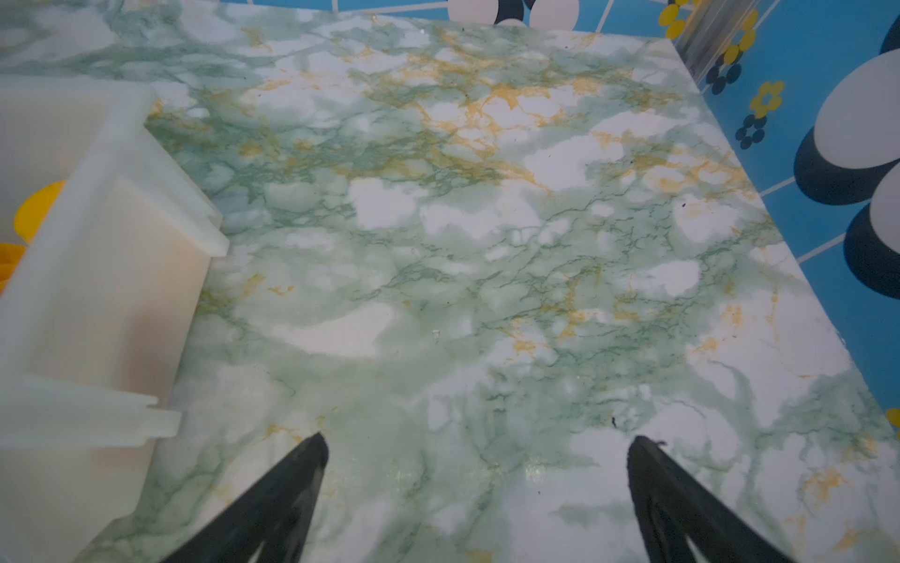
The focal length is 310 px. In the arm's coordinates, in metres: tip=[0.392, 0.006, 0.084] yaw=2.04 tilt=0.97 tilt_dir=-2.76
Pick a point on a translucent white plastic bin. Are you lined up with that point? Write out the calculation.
Translucent white plastic bin: at (98, 300)
Where the gripper would land if lowered vertically: (452, 455)
Gap right in the image ≈ -0.135 m
Gap up in the image ≈ 0.047 m
Image right, in the arm's axes = (cos(yaw), sin(yaw)) = (cos(2.04), sin(2.04)) = (-0.452, 0.892)
Image up, in the arm's axes = (-sin(yaw), cos(yaw)) = (-0.892, -0.452)
Move = gap right × image right + gap up × image up = -0.135 × (-0.452, 0.892) + 0.047 × (-0.892, -0.452) = (0.019, -0.142) m
Target = tip + move = (0.392, 0.006) + (0.019, -0.142) = (0.411, -0.136) m
Distance to move = √(0.019² + (-0.142)²) = 0.143 m
Lined up (within 0.02 m)? 0.143 ≥ 0.02, so no
